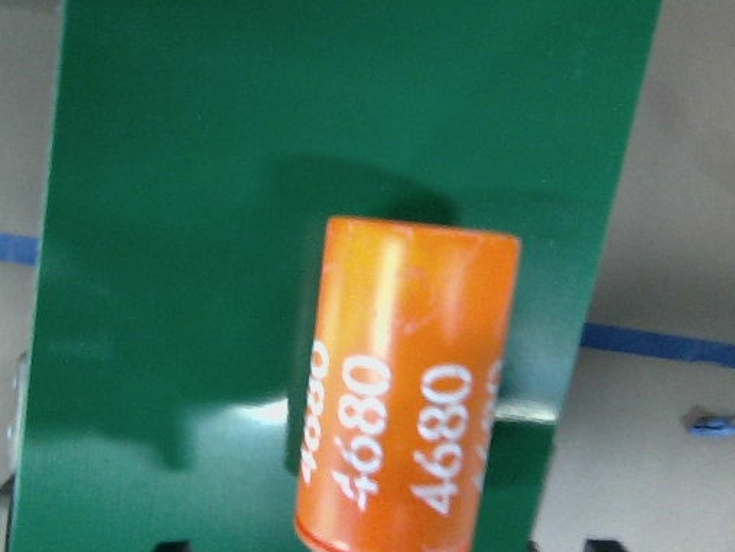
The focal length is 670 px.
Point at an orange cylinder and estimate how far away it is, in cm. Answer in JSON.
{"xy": [413, 312], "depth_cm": 14.3}
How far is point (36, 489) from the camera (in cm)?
18.1
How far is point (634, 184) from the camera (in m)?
0.26
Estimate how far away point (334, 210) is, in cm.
17.7
